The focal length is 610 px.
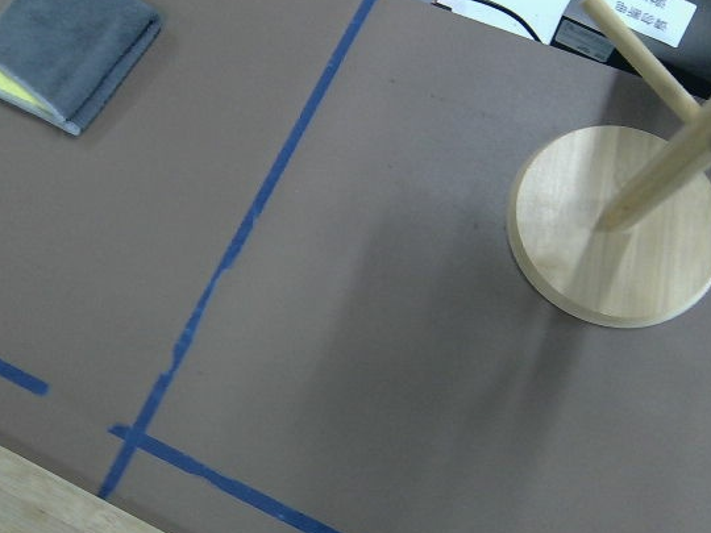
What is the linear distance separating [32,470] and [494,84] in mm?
429

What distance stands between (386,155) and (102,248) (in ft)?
0.73

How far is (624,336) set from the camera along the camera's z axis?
41.9 centimetres

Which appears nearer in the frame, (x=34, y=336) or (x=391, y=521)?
(x=391, y=521)

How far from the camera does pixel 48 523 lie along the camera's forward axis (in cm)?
38.3

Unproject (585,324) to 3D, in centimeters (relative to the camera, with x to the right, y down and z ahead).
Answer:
(15.8, 4.0, 42.2)

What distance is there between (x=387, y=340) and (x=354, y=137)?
159 millimetres

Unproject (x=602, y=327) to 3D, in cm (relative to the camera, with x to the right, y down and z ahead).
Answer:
(17.0, 4.2, 42.1)

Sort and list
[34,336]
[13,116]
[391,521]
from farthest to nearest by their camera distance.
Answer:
[13,116]
[34,336]
[391,521]

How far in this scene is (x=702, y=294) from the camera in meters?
0.42

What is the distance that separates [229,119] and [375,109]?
0.12m

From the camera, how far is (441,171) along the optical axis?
18.02 inches

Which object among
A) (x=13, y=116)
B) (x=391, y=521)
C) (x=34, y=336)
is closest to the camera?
(x=391, y=521)

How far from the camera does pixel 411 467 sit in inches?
15.71

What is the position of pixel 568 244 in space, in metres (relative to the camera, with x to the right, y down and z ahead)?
(0.148, -0.016, 0.426)

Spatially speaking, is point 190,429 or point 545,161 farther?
point 545,161

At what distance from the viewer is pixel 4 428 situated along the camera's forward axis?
0.41m

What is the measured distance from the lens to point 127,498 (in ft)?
1.31

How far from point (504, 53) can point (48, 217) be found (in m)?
0.38

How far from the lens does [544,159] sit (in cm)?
44.5

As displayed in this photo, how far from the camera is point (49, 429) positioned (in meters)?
0.41

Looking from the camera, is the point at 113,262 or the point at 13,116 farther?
the point at 13,116

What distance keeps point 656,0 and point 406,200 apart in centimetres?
26.7
